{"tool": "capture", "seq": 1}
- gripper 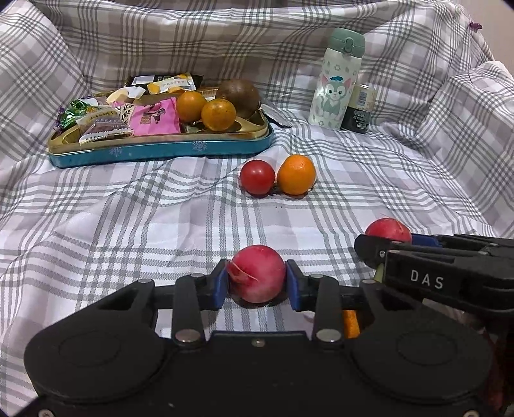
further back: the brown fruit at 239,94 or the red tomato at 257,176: the brown fruit
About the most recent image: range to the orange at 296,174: 224mm
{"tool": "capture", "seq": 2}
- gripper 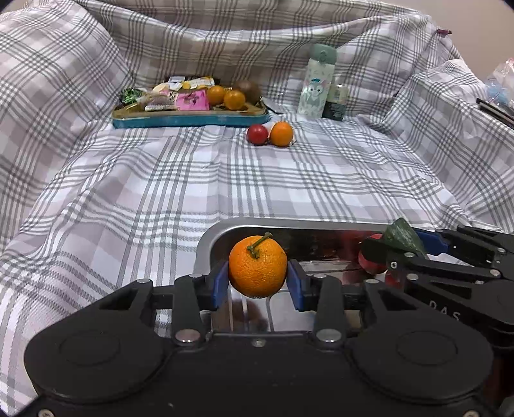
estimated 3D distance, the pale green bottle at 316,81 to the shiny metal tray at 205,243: 469mm
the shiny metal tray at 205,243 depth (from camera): 198mm
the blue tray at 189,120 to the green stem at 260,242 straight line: 325mm
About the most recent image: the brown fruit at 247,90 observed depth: 436mm
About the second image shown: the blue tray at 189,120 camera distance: 392mm
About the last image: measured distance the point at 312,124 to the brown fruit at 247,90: 162mm
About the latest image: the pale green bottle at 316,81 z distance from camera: 488mm
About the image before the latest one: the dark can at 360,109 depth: 384mm
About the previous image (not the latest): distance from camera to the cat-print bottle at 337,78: 336mm
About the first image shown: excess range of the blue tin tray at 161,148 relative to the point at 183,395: 208mm
